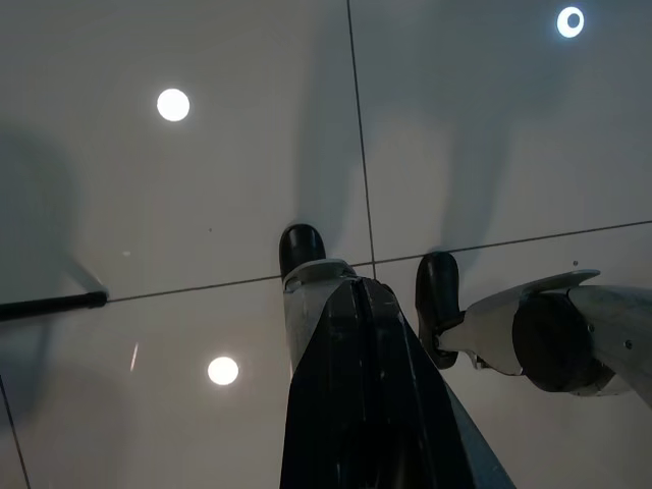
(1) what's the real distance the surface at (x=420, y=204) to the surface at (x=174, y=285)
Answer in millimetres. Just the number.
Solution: 407
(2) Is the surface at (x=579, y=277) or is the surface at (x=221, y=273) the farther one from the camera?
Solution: surface at (x=221, y=273)
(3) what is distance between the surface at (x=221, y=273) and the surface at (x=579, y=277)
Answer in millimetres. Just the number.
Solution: 475
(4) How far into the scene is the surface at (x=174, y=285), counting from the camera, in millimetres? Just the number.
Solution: 625
